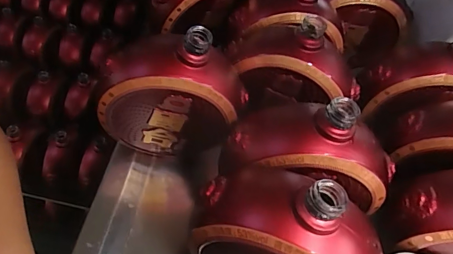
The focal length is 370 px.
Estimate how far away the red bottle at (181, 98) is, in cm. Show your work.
Edges: (97, 93), (247, 94)
True size ≈ 14.3 cm
Size in pixels = √((247 - 97)² + (94 - 93)²) = 150 px
Depth = focal length · true size / size in pixels = 370 · 14.3 / 150 = 35.3 cm
